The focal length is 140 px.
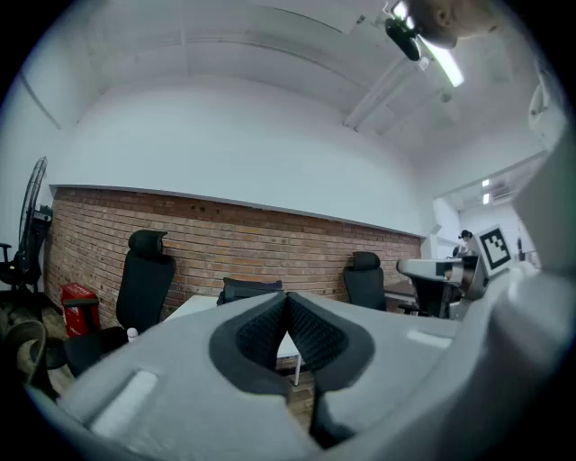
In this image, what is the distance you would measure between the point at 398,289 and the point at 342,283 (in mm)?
696

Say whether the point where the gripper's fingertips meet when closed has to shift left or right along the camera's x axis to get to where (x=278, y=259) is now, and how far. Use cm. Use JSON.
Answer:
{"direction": "left", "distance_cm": 8.1}

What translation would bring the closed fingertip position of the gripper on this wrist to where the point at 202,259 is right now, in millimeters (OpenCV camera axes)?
(-614, 165, 745)

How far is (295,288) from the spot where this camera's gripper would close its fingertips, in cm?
101.1

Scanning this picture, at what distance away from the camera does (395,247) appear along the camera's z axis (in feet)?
5.102

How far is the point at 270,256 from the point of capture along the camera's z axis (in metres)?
1.018

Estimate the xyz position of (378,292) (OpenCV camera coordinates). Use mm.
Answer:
(867, 608, 1093)

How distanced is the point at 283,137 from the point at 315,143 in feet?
1.058

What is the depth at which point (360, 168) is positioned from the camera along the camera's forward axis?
1.332m

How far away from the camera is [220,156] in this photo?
34.37 inches

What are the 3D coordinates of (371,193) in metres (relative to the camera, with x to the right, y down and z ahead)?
(0.901, -0.388, 1.313)

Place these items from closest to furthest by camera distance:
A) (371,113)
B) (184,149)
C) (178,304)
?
1. (178,304)
2. (184,149)
3. (371,113)

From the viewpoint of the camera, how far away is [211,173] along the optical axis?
2.746 ft

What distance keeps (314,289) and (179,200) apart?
129.7 cm

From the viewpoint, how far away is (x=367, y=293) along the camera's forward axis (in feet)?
3.477

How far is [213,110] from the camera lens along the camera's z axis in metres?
0.907

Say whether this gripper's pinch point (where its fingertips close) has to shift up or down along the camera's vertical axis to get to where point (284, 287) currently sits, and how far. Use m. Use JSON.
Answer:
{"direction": "down", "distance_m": 0.403}

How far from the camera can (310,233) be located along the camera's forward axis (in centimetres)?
116.2

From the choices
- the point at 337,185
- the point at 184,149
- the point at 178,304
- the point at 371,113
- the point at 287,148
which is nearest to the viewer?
the point at 178,304

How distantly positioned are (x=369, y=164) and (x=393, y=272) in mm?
1407

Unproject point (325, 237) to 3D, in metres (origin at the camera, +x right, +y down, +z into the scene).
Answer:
(0.340, 0.076, 1.207)

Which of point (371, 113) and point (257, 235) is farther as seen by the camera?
point (371, 113)

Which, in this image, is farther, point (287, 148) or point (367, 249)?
point (367, 249)

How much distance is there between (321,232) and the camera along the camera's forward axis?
120.3 centimetres

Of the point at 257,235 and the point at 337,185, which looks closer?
the point at 257,235

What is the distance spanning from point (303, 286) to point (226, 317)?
107.9cm

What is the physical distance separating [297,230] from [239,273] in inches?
22.12
